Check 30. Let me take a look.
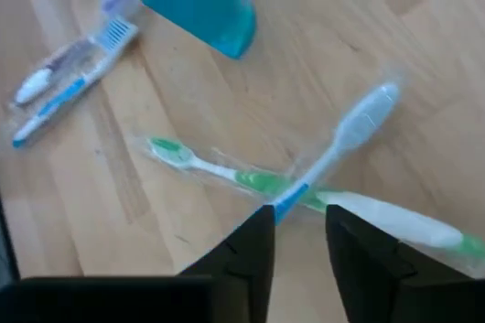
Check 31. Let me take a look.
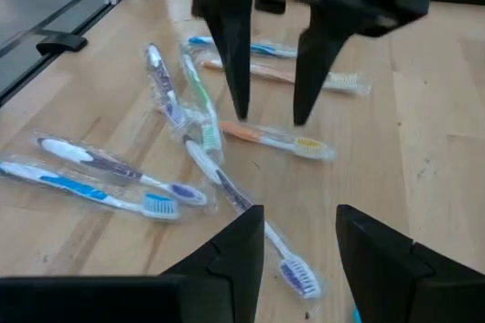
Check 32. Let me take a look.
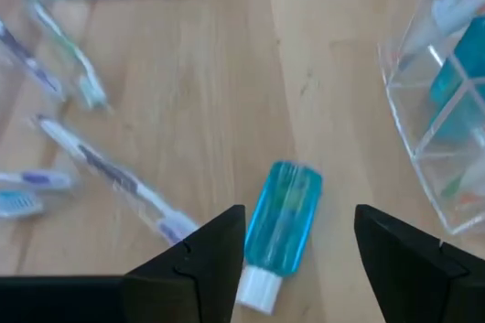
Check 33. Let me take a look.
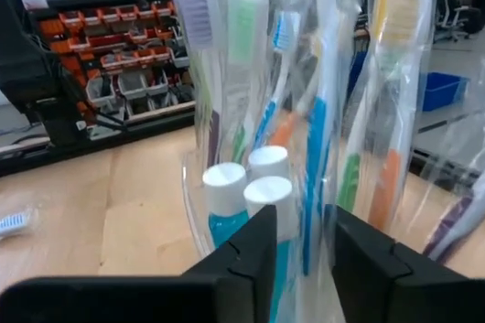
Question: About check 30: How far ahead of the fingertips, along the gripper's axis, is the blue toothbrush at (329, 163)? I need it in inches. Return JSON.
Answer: {"answer_in": 1.7}

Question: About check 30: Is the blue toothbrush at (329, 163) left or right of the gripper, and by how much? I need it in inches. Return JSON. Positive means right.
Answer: {"right_in": 0.7}

